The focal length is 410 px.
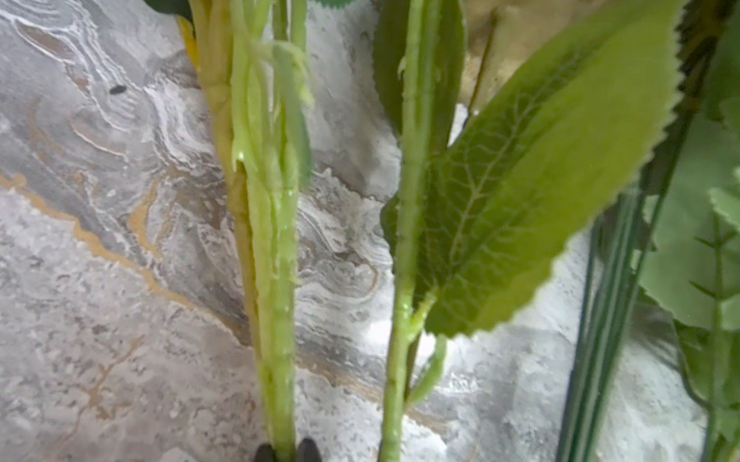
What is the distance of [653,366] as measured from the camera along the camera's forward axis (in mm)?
207

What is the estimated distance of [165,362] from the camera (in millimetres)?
102

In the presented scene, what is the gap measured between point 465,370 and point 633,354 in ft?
0.298

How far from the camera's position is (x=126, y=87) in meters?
0.108

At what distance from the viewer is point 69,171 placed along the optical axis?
0.317ft

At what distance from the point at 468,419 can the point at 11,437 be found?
0.442 feet

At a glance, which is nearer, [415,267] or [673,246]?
[415,267]

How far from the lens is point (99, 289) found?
0.096 metres

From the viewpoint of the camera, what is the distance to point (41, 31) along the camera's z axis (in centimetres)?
9.8

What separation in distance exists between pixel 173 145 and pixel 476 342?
12.1 centimetres

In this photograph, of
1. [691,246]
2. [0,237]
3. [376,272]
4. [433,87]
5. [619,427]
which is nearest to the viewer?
[0,237]

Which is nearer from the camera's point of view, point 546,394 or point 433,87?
point 433,87

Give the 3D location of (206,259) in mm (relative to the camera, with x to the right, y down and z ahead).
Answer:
(-48, 8, 112)

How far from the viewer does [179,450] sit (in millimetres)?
101

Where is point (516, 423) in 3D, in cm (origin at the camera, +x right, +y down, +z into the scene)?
(5.0, 6.4, 16.1)

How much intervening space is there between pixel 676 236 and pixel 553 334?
51mm

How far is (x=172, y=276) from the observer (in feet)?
0.349

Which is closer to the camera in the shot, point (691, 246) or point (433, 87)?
point (433, 87)

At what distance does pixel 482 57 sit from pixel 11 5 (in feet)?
0.465

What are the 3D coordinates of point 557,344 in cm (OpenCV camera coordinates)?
(7.0, 4.1, 17.9)

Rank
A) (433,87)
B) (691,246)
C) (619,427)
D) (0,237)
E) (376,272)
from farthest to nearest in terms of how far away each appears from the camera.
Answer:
(619,427), (691,246), (376,272), (433,87), (0,237)

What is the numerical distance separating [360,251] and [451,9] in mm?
72

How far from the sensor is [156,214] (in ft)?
0.351
